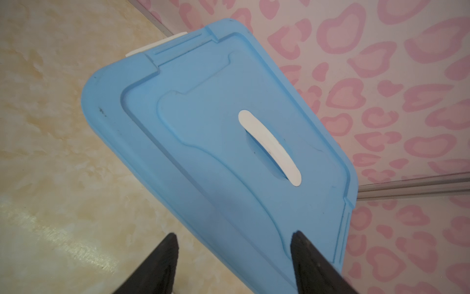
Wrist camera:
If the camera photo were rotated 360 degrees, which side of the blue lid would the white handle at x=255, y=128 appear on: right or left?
right

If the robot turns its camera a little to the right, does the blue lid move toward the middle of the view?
no

